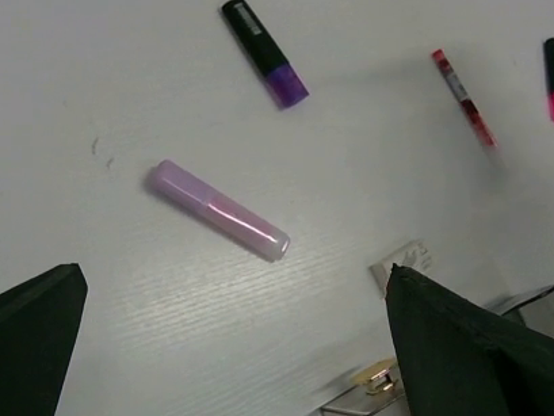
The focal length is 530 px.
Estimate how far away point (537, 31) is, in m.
0.626
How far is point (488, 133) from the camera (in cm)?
54.5
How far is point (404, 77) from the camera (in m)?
0.526
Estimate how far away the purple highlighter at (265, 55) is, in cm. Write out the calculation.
True span: about 10.6 cm
Edge pixels: (230, 1), (296, 103)
Apparent span = sqrt((296 - 230)^2 + (103 - 1)^2) = 121 px
Distance = focal length * true span / apparent span = 530 * 10.6 / 121 = 46.4 cm
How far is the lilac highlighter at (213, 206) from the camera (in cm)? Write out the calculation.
True span: about 12.1 cm
Edge pixels: (152, 169), (285, 251)
Apparent span = sqrt((285 - 152)^2 + (251 - 169)^2) = 156 px
Distance = focal length * true span / apparent span = 530 * 12.1 / 156 = 41.1 cm
